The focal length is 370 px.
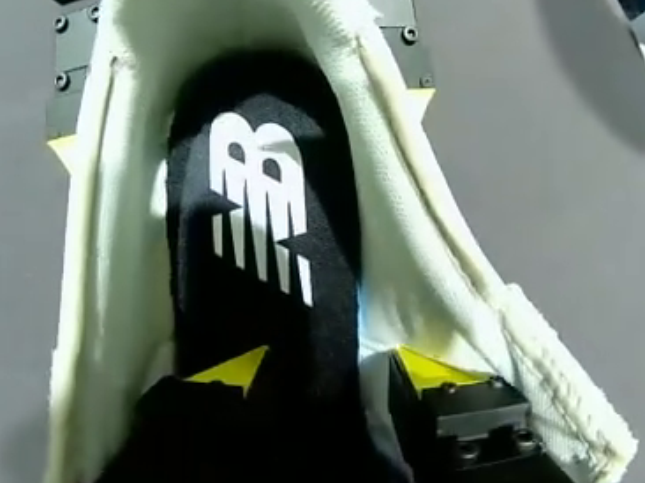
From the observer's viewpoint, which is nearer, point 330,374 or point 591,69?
point 330,374

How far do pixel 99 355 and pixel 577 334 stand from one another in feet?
0.725

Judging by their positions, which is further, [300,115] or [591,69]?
[591,69]

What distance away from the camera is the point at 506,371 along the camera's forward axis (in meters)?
0.076

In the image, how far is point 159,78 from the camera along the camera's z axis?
83mm

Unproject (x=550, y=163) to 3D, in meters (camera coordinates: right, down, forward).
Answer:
(0.128, -0.043, 0.179)

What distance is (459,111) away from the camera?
0.172 meters

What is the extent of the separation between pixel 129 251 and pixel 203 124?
0.159ft

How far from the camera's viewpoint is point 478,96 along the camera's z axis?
0.575 ft

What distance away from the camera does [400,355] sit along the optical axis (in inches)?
4.03

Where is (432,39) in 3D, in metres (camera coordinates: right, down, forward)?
(0.059, -0.109, 0.175)

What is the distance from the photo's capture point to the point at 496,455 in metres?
0.063

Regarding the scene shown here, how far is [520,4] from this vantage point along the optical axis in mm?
189

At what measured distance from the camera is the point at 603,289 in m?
0.178

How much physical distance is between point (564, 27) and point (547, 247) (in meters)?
0.168

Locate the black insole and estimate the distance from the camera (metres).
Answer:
[261,219], 0.113 metres

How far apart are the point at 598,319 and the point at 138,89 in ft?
0.807

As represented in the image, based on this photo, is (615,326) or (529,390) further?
(615,326)
